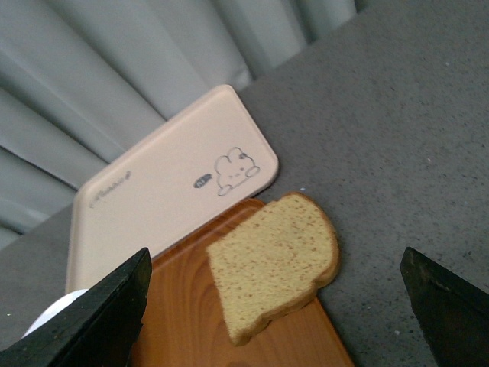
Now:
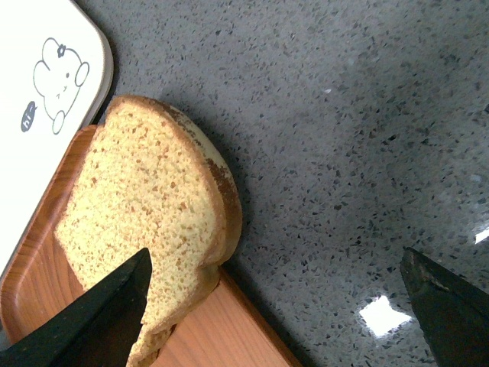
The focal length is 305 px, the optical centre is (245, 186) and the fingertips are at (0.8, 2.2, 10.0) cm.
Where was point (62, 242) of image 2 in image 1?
[210, 254]
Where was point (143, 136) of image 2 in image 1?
[301, 212]
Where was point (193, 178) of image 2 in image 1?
[325, 237]
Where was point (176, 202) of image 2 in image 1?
[310, 246]
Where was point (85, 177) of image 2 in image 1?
[250, 222]
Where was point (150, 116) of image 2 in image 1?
[309, 205]
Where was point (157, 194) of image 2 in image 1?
[299, 240]
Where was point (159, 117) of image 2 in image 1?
[314, 206]
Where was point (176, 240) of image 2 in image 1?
[304, 264]
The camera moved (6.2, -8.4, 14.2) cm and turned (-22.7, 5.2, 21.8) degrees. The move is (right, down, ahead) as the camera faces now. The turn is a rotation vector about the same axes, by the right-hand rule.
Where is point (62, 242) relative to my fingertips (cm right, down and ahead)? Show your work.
Match in image 1: (210, 254)
Lens distortion: small
With the camera's turn undone = (210, 254) rotated by (22.7, -5.2, -21.8) degrees = (188, 148)
Shift in x = 188 - 62 = 126 px
Pixels from centre = 188 - 245 = -57 px
Depth = (focal length · move right - pixels from centre · move ahead) / shift = (305 · 6.2 - (-57) · 14.2) / 126 = (1891 - (-809.4)) / 126 = 2700.4 / 126 = 21.4 cm
Right of the camera ≈ -13.0 cm
Down from the camera ≈ 4.0 cm
Offset = (right, down, depth) - fingertips = (-13.0, 4.0, 21.4) - (0.8, 2.2, 10.0) = (-13.8, 1.8, 11.4) cm
Between the fingers? no
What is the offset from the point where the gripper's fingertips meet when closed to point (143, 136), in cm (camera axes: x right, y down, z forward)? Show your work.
Match in image 1: (301, 212)
Lens distortion: small
With the camera's turn undone = (301, 212) rotated by (22.7, -5.2, -21.8) degrees = (258, 72)
Shift in x = 258 - 143 = 115 px
Pixels from centre = 258 - 245 = 13 px
Depth = (focal length · move right - pixels from centre · move ahead) / shift = (305 · 6.2 - 13 · 14.2) / 115 = (1891 - 184.6) / 115 = 1706.4 / 115 = 14.8 cm
Right of the camera = (x - centre x) · depth / focal length = (143 - 245) · 14.8 / 305 = -4.9 cm
Down from the camera = (y - centre y) · depth / focal length = (136 - 186) · 14.8 / 305 = -2.4 cm
Offset = (right, down, depth) - fingertips = (-4.9, -2.4, 14.8) - (0.8, 2.2, 10.0) = (-5.7, -4.6, 4.8) cm
Between the fingers? no
